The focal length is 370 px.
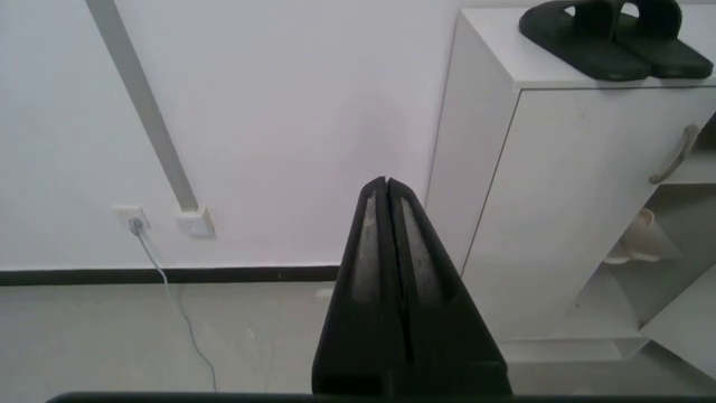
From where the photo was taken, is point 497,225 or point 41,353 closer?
point 497,225

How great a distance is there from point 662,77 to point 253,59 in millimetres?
643

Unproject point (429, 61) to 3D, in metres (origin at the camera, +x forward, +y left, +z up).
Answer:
(0.721, -0.148, 0.287)

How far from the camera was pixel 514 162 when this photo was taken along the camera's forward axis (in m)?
0.511

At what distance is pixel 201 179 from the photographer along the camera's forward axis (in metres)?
0.891

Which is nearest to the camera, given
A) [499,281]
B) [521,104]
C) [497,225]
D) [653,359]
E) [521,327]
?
[521,104]

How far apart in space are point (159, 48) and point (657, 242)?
45.23 inches

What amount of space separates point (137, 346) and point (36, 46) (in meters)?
0.783

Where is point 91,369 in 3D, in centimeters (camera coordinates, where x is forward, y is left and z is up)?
(99.3, 71.7, -44.8)

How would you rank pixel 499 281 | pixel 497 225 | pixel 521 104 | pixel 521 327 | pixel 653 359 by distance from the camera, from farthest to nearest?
pixel 653 359 → pixel 521 327 → pixel 499 281 → pixel 497 225 → pixel 521 104

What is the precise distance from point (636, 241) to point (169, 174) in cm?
109.9

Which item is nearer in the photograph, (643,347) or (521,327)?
(521,327)

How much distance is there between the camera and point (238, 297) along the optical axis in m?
1.135

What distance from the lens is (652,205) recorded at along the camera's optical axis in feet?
2.888

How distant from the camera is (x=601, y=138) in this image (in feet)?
1.619

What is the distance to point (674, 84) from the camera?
0.446 metres

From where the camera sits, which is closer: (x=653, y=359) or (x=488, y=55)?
(x=488, y=55)

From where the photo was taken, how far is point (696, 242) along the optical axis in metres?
0.780

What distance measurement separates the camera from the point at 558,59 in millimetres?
477

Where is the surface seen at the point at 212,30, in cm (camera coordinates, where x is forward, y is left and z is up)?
(66.8, 26.0, 32.2)

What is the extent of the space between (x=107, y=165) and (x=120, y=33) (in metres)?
0.328

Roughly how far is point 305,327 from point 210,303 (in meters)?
0.304

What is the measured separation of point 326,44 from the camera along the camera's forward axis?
0.695 meters
